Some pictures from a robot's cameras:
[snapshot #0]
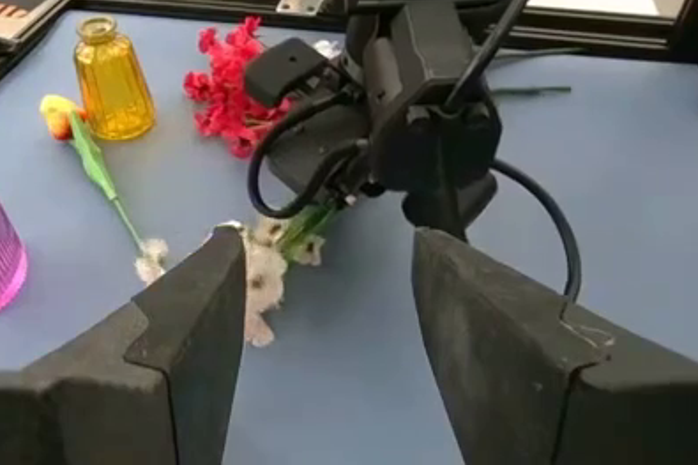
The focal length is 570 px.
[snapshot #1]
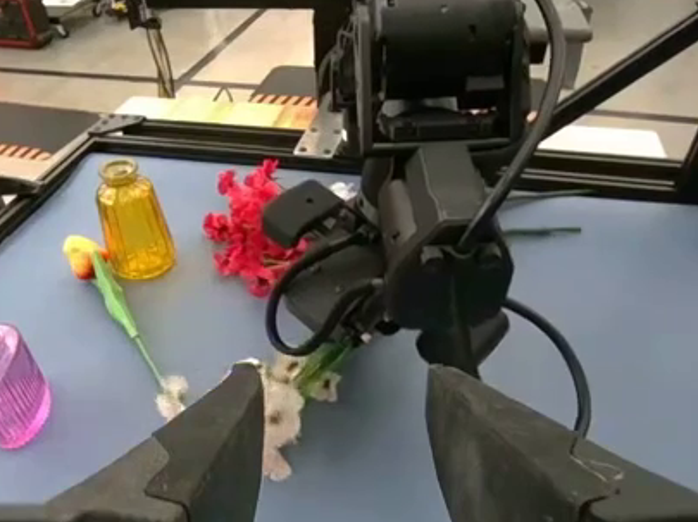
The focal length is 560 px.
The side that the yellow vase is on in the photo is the left.
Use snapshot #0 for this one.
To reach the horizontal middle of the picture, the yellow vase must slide right.
